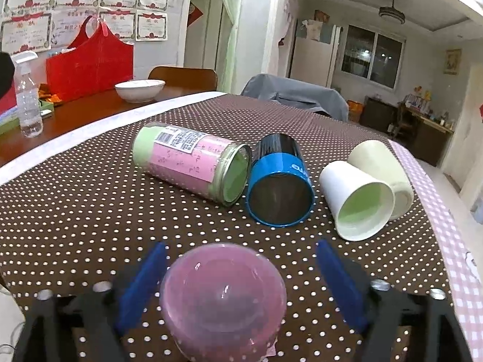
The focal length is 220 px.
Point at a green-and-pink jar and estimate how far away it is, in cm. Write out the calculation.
Location: (190, 164)
Edge pixels: (181, 187), (200, 131)
Span in the image = √((200 - 181)² + (187 - 131)²) = 59 px
Actual span ≈ 6.3 cm
Depth = focal length · actual span / span in the image = 220 · 6.3 / 59 = 23.5 cm
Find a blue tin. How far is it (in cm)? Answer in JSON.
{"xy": [279, 190], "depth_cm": 20.6}
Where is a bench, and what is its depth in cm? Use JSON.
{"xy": [59, 211], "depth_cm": 18.8}
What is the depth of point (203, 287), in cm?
8.7
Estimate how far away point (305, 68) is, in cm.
332.9
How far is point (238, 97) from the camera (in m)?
0.76
